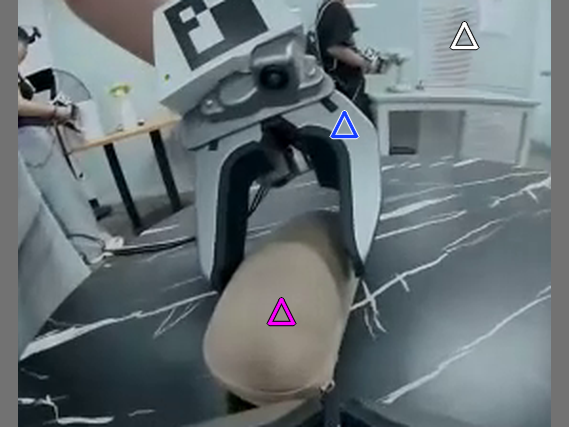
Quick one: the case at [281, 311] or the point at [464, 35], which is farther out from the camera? point at [464, 35]
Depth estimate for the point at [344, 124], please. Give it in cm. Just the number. 16.9
